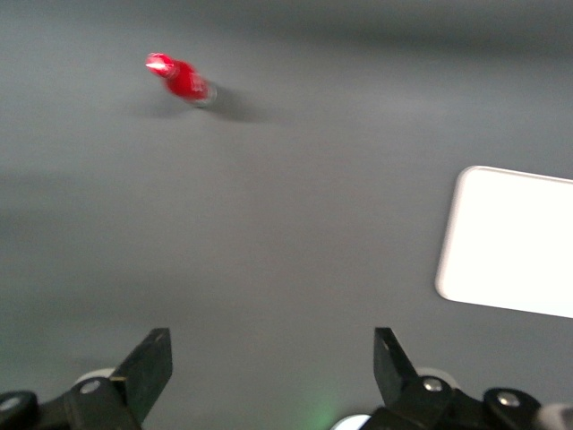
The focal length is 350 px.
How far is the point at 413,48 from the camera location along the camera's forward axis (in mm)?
606

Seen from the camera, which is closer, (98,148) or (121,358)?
(98,148)

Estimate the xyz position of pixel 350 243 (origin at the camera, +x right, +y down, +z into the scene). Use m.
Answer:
(0.113, 0.052, 0.654)

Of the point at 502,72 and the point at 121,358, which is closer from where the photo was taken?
the point at 502,72

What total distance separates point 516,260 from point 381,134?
0.356 m

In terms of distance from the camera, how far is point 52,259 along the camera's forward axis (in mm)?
656

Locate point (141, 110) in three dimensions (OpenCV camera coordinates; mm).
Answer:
(-271, -190, 622)

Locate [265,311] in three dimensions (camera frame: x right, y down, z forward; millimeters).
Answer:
(-49, 186, 671)

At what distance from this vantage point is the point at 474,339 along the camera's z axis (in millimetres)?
681

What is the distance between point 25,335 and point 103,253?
0.774 ft

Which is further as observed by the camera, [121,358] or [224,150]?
[121,358]

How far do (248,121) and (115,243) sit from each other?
1.116 ft

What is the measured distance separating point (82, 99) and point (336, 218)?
0.510m

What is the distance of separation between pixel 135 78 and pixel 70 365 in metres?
0.576

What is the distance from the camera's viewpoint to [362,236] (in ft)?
2.140

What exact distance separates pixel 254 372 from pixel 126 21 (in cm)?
69.5

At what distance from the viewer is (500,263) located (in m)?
0.658

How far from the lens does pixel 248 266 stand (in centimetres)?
65.9

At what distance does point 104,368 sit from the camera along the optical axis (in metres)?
0.686

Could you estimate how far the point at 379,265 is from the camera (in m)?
0.660

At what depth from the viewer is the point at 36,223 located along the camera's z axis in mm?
647
